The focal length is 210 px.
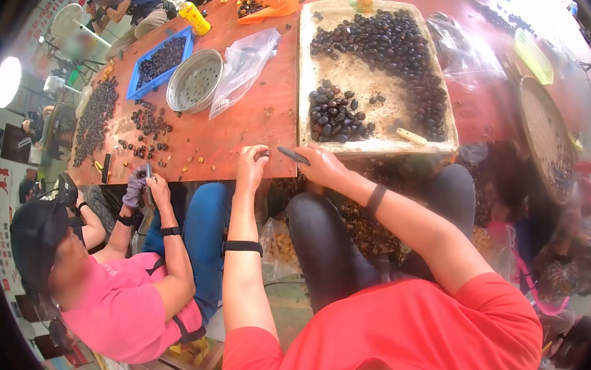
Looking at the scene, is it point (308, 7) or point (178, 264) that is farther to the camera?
point (308, 7)

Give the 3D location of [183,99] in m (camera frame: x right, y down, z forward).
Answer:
(-0.408, -0.299, 0.644)

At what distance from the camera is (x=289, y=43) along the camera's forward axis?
23.44 inches

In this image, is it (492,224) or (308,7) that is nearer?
(308,7)

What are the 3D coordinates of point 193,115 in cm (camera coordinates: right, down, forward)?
(-34.8, -23.0, 63.6)

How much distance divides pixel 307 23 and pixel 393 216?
2.184 ft

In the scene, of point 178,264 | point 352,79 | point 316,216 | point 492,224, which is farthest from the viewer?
point 492,224

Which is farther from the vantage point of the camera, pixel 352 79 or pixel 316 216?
pixel 352 79

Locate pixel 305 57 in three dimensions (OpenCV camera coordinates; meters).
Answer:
(0.026, -0.386, 0.565)

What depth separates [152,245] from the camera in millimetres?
847

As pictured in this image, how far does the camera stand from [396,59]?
1.655 ft

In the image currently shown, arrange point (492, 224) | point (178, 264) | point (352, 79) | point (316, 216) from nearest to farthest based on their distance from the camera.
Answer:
point (316, 216) → point (178, 264) → point (352, 79) → point (492, 224)

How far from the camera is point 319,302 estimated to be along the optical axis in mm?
470

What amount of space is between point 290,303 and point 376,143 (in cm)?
83.7

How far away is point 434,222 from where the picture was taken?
282 mm

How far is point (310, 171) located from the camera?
44.3 centimetres

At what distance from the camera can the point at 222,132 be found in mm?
608

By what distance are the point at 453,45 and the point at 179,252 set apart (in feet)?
3.482

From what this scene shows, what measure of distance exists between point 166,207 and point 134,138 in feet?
1.470

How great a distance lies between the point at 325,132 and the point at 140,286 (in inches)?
24.60

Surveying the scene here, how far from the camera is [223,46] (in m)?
0.676

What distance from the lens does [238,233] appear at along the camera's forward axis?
443 mm

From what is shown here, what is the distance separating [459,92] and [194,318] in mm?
1132
